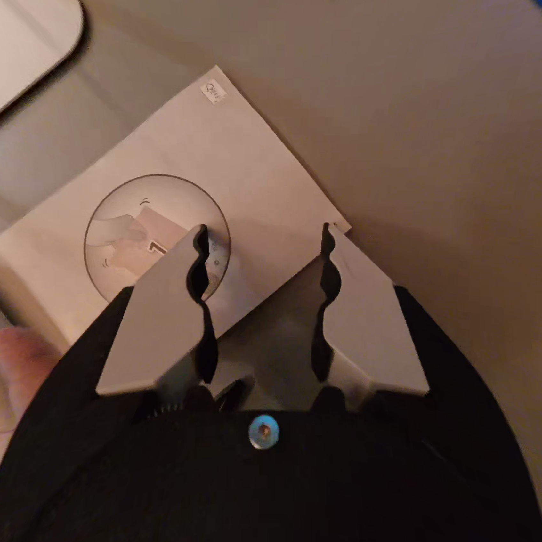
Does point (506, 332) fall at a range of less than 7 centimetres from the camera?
no
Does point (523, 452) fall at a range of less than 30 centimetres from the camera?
yes
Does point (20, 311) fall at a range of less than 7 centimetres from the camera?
no
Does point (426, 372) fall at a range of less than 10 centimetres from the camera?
yes
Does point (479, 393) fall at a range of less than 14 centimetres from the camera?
yes
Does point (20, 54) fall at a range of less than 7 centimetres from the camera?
no
